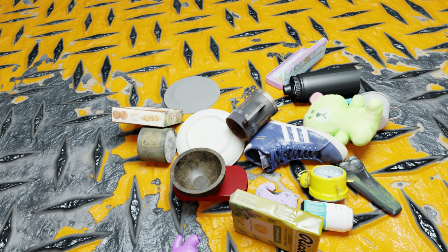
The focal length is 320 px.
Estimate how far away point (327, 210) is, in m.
0.637
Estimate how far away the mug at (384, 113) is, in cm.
82.9
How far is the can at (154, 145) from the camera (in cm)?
82.1
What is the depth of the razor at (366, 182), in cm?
70.0
